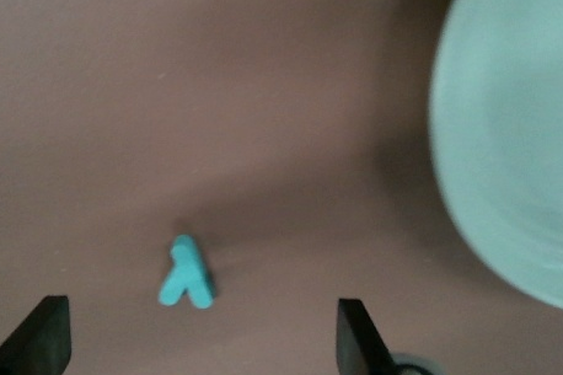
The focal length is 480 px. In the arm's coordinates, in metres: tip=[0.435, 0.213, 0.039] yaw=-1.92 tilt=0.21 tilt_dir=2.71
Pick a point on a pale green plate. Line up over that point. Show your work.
Pale green plate: at (529, 96)
Where the gripper would land: (214, 238)
Error right in the picture ~ 0.122 m
Error up in the picture ~ 0.066 m
Picture right, in the arm's axes = (cos(yaw), sin(yaw)) = (cos(-1.92), sin(-1.92)) = (-0.342, -0.940)
Picture up, in the arm's axes = (-sin(yaw), cos(yaw)) = (0.940, -0.342)
Move = error right * picture right + error up * picture up = 0.122 * (-0.342, -0.940) + 0.066 * (0.940, -0.342) = (0.020, -0.137) m
Target = tip + move = (0.435, 0.213) + (0.020, -0.137) = (0.455, 0.076) m
Distance to move = sqrt(0.020**2 + (-0.137)**2) = 0.138 m
Lined up before moving (within 0.02 m)? 0.138 >= 0.02, so no
